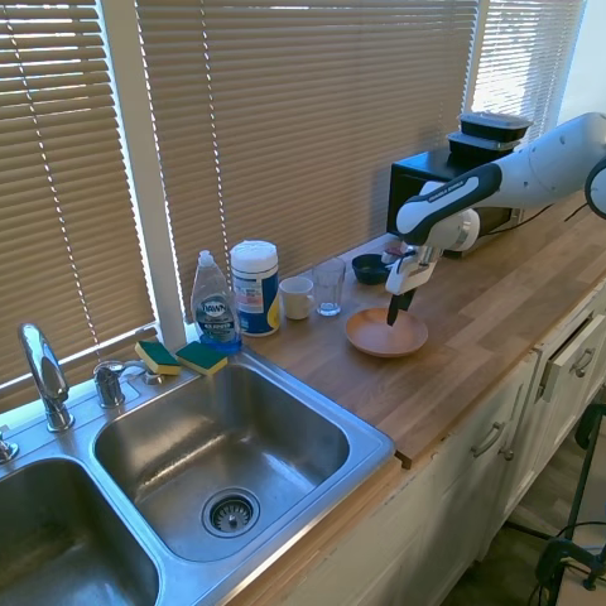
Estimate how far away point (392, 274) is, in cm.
111.9
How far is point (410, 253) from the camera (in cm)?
112.6
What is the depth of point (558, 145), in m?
0.775
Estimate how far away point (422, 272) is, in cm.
120.3
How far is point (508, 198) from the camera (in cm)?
86.2
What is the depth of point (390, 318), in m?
1.209
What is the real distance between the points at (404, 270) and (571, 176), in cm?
39.5
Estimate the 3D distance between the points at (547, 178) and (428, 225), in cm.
22.8
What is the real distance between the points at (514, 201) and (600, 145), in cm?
15.5
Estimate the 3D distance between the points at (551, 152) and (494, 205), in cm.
12.8
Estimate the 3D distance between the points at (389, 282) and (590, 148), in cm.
47.8
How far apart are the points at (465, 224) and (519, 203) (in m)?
0.159
